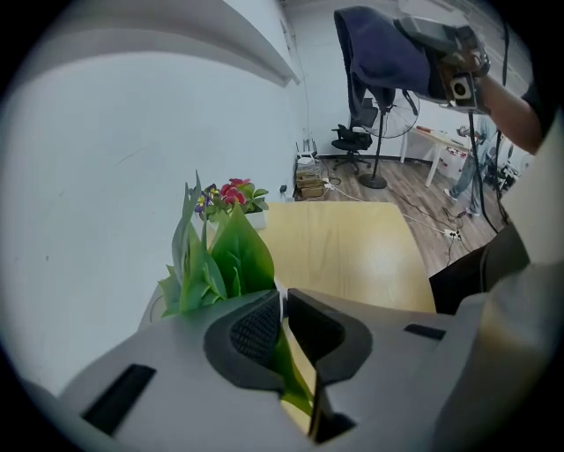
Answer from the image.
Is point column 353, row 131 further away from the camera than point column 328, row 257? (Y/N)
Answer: Y
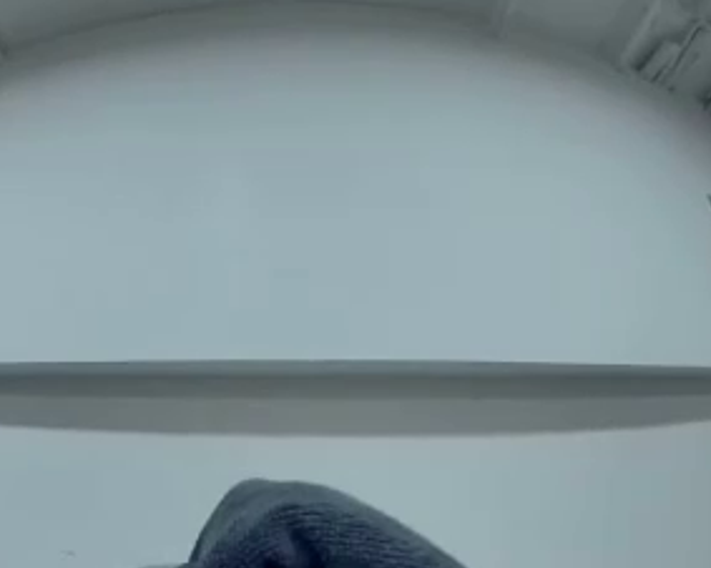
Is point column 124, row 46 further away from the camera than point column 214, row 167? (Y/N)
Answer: Y
